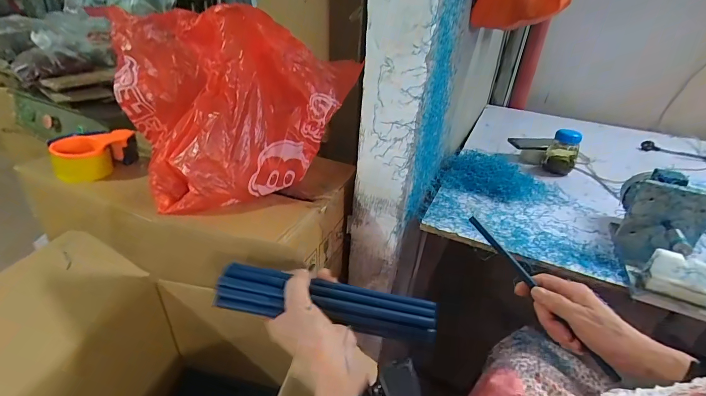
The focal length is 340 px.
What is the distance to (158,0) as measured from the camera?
3.092 feet

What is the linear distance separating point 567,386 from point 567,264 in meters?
0.196

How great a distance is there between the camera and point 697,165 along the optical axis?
3.570 feet

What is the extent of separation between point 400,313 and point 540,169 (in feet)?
2.589

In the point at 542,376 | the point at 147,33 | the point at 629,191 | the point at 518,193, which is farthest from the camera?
the point at 518,193

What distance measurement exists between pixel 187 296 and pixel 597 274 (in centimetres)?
67.7

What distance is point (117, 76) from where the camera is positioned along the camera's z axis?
1.977 feet

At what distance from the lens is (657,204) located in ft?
2.035

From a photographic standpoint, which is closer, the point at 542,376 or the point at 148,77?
the point at 542,376

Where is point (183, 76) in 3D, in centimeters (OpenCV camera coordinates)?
(-29.9, -21.5, 60.7)

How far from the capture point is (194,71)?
24.28 inches

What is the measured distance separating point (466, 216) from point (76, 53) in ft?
3.328

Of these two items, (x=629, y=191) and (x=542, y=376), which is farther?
(x=629, y=191)

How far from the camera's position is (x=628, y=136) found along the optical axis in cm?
138.8

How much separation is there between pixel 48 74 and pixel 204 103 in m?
0.517

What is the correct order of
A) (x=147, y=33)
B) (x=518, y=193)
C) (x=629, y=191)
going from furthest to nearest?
(x=518, y=193)
(x=629, y=191)
(x=147, y=33)

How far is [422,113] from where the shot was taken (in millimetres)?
601

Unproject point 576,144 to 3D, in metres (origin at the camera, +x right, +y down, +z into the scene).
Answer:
(0.597, -0.144, 0.920)

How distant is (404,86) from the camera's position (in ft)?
1.870

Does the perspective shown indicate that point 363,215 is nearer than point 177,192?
No

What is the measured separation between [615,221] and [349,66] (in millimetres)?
656

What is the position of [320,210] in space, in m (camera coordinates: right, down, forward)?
(-0.059, 0.023, 0.619)

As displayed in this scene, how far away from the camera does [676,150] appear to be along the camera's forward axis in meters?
1.173
